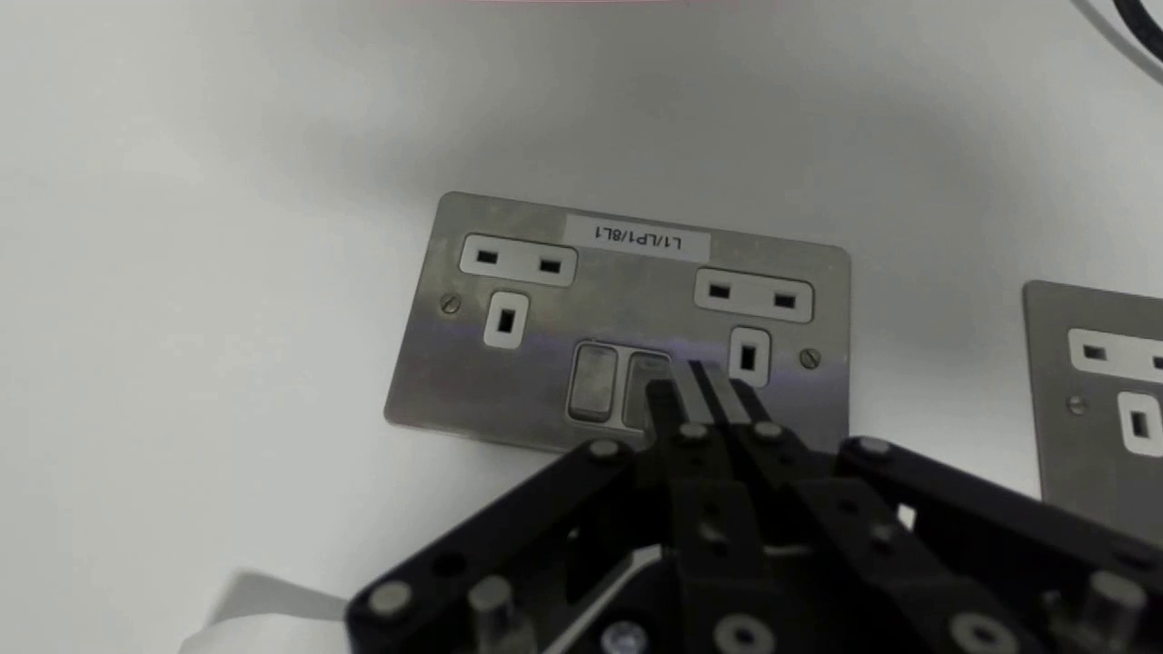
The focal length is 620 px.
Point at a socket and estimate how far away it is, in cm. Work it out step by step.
Pixel: (635, 305)
Edges: (411, 308), (848, 371)
Apparent span = √((848 - 411)² + (371 - 308)²) = 442 px
Actual span ≈ 14.5 cm
Depth = focal length · actual span / apparent span = 620 · 14.5 / 442 = 20.3 cm
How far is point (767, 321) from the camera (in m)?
0.208
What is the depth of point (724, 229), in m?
0.222
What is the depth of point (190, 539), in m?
0.185
